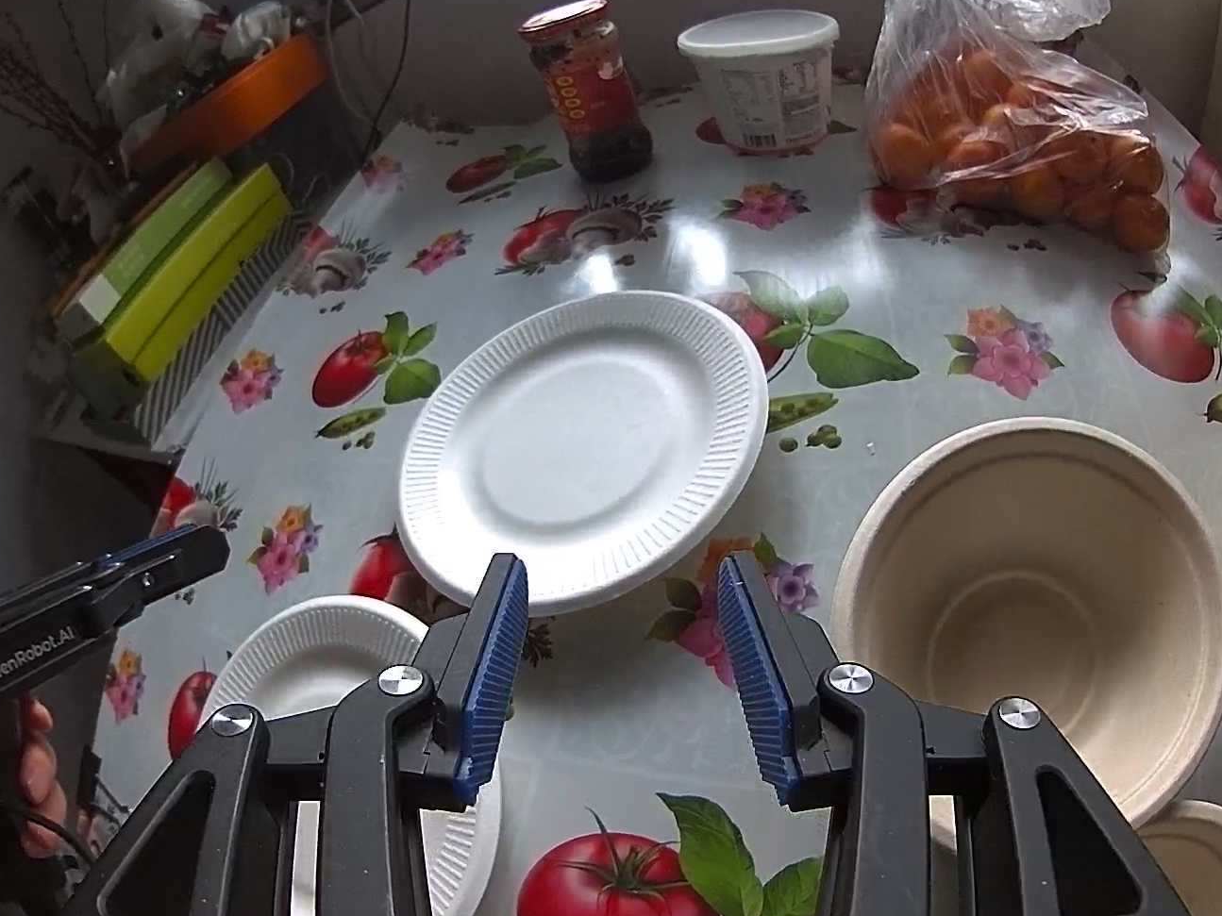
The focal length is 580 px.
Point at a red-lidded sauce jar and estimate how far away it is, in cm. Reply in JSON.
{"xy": [586, 88], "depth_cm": 35.7}
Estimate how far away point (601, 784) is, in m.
0.170
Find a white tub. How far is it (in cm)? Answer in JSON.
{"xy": [760, 79], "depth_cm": 33.0}
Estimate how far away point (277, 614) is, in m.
0.256
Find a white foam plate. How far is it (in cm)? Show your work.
Position in the image: (580, 453)
Endpoints: (402, 533), (762, 373)
Size in the image = √((762 − 402)² + (533 − 373)²) = 394 px
True size ≈ 16.9 cm
Depth = focal length × true size / size in the image = 580 × 16.9 / 394 = 24.9 cm
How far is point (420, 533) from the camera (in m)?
0.238
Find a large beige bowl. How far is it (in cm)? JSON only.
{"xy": [1035, 607], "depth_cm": 15.3}
